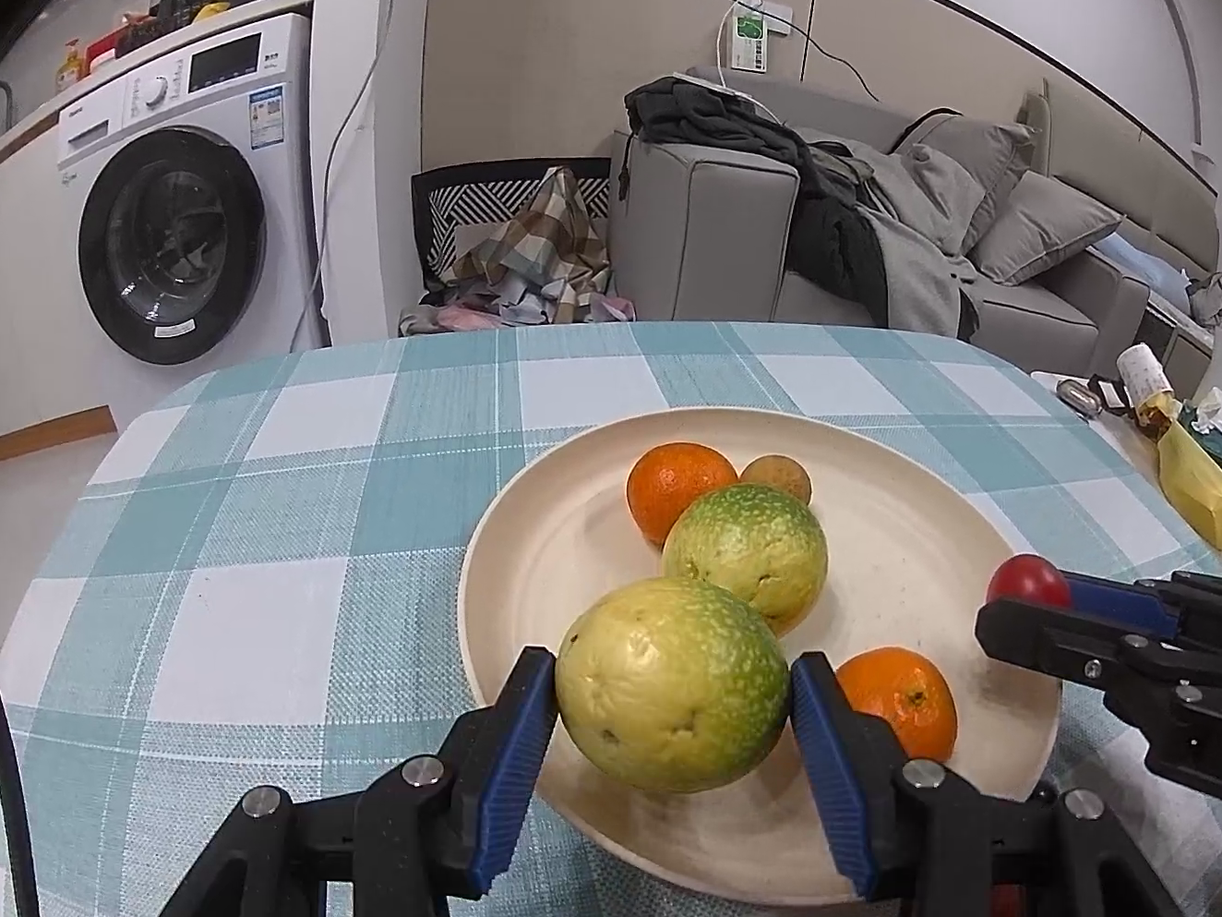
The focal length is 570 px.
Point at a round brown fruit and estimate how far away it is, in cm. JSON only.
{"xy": [778, 466], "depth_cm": 20.9}
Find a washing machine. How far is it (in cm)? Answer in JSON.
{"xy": [229, 258], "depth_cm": 69.4}
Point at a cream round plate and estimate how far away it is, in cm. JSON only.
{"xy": [916, 554], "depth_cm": 21.6}
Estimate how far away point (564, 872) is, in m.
0.12
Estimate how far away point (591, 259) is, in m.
1.36
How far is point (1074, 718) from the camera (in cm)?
16.4
